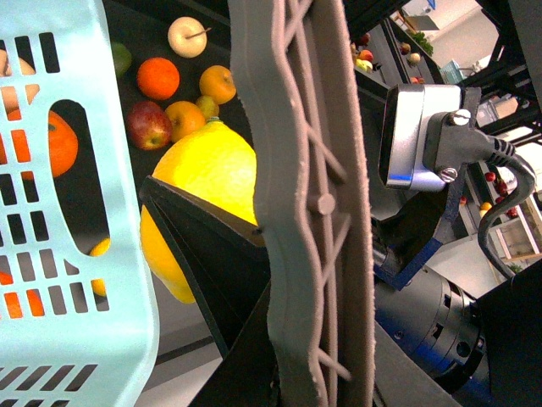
Between point [479, 366] and point [177, 178], the greater distance from the camera belongs to point [479, 366].
Relative to the camera, point [46, 313] sits at a depth of 24.4 cm.
Measured from the camera, point [43, 94] is 22.5 cm away.
The distance between the lens and point [59, 93] is 22.5 cm.
